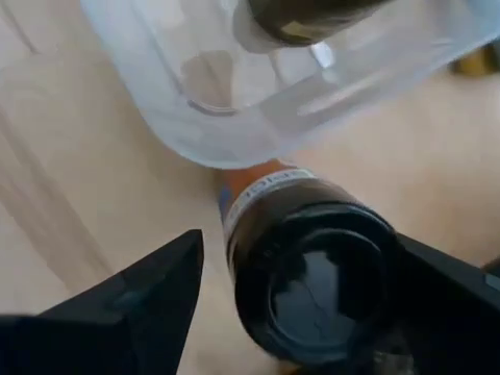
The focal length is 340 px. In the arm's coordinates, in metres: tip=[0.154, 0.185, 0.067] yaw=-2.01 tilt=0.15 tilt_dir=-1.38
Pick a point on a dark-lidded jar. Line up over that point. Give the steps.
Dark-lidded jar: at (310, 276)
Going straight down, the gripper lands at: (296, 244)
Error right in the image ≈ -0.003 m
Error up in the image ≈ 0.006 m (measured in the arm's xy plane; from this camera angle, the point appears below the landing spot)
Image right, in the arm's axes = (cos(yaw), sin(yaw)) = (cos(-2.01), sin(-2.01)) = (-0.425, -0.905)
Image up, in the arm's axes = (-sin(yaw), cos(yaw)) = (0.905, -0.425)
Move = error right · image right + error up · image up = -0.003 · (-0.425, -0.905) + 0.006 · (0.905, -0.425) = (0.007, 0.000) m
New position = tip + move = (0.154, 0.185) + (0.007, 0.000) = (0.161, 0.185) m
Length of the move = √(0.007² + 0.000²) = 0.007 m
Lined up to begin with (within 0.02 m)? 0.007 < 0.02, so yes
